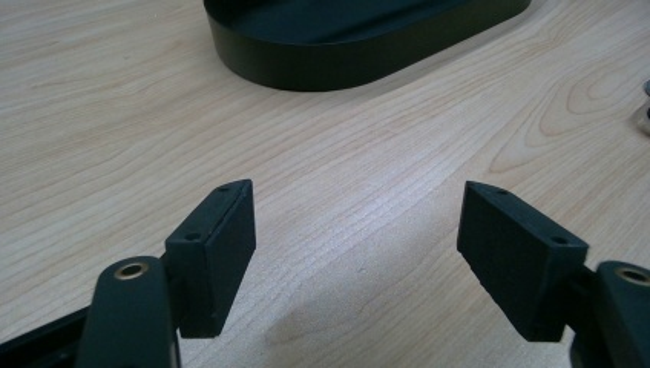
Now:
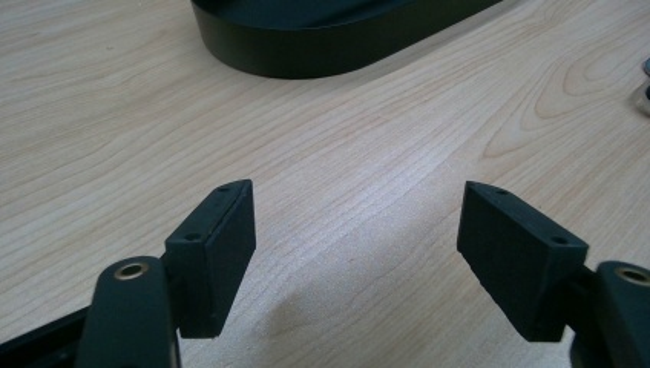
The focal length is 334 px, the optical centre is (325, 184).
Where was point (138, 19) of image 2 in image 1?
[154, 29]
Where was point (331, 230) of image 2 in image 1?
[342, 240]
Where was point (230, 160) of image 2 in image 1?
[243, 169]
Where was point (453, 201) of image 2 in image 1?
[459, 215]
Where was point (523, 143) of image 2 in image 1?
[528, 159]
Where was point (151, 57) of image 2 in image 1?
[166, 67]
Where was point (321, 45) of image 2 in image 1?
[333, 60]
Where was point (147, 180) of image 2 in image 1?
[163, 187]
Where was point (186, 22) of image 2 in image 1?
[200, 33]
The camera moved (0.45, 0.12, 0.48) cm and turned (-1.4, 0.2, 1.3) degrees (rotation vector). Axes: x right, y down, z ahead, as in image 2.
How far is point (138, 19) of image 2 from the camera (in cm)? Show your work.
Same point in image 1: (154, 29)
Lens distortion: small
With the camera's turn undone = (154, 29) rotated by (1.4, -0.2, -1.3) degrees = (147, 23)
Disparity in x = 147 - 138 = 9 px, too small to triangulate
Estimated depth ≈ 25.4 cm
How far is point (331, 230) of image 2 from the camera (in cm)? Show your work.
Same point in image 1: (342, 240)
Lens distortion: small
With the camera's turn undone = (342, 240) rotated by (1.4, -0.2, -1.3) degrees = (342, 231)
Disparity in x = 342 - 331 = 11 px
Pixels from centre = 342 - 325 = 17 px
Depth = (focal length × move right - pixels from centre × move ahead) / disparity = (334 × 0.45 - 17 × 0.48) / 11 = (150.3 - 8.16) / 11 = 142.14 / 11 = 12.9 cm
